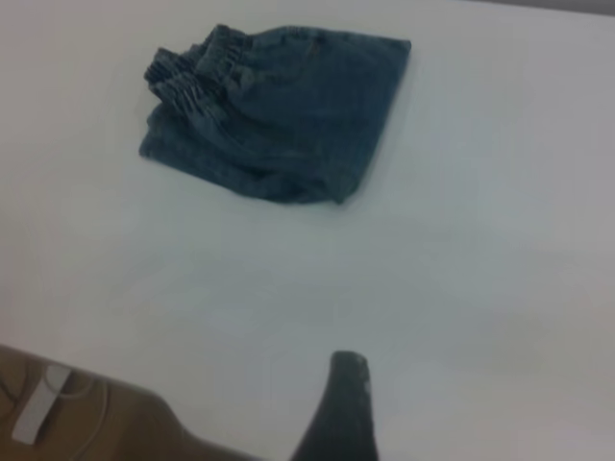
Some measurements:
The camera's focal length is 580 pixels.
* **camera range to the pants seen at (279, 110) (cm):** 63.0
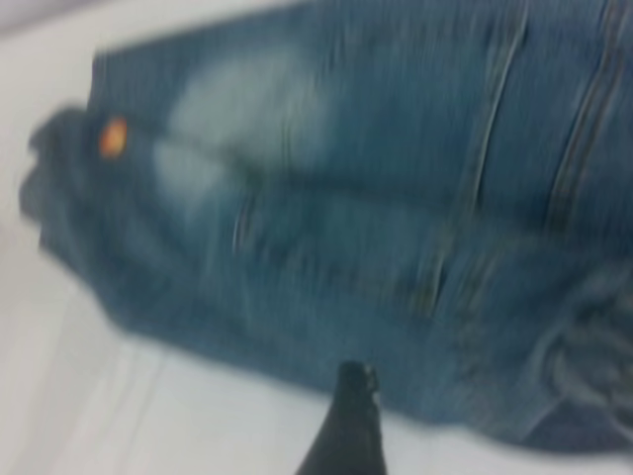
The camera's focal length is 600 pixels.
* **camera range to pixel (56, 415) (cm):** 46.1
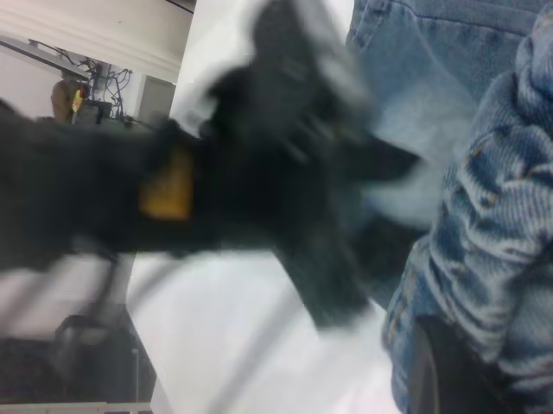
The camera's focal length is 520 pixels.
* **camera range to pixel (40, 102) (cm):** 244.1
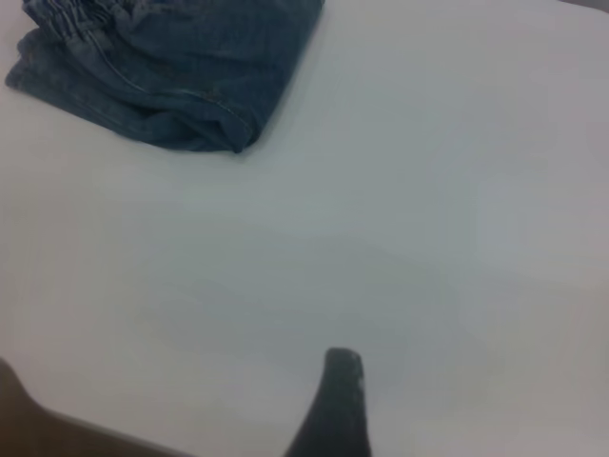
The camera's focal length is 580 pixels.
* **camera range to the pants seen at (171, 67) (cm):** 54.9
